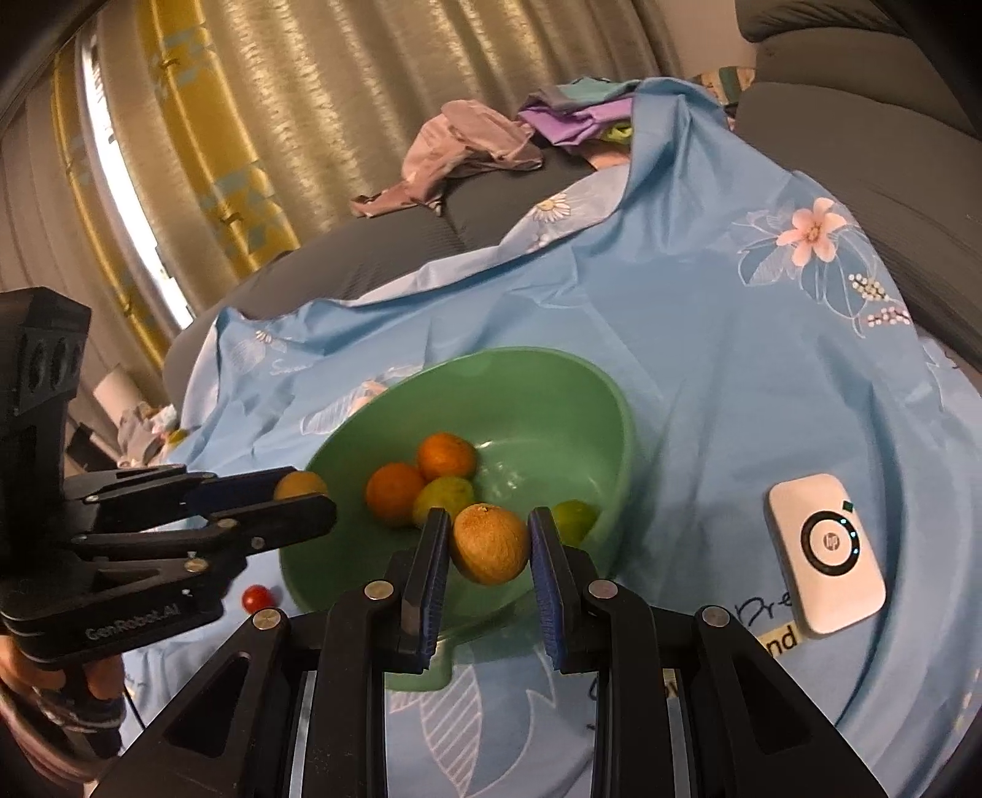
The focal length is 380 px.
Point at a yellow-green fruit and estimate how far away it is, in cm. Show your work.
Position in the image: (452, 494)
Opposite edges: (414, 506), (474, 494)
Span in the image = √((474 − 414)² + (506 − 494)²) = 61 px
True span ≈ 4.0 cm
Distance from the camera = focal length × true span ÷ span in the image = 380 × 4.0 ÷ 61 = 24.9 cm
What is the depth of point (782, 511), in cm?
15.8
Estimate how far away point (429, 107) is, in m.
0.81
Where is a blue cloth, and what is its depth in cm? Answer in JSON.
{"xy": [761, 364], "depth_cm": 26.5}
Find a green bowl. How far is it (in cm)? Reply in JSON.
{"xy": [550, 428], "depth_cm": 25.8}
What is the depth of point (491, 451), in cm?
28.0
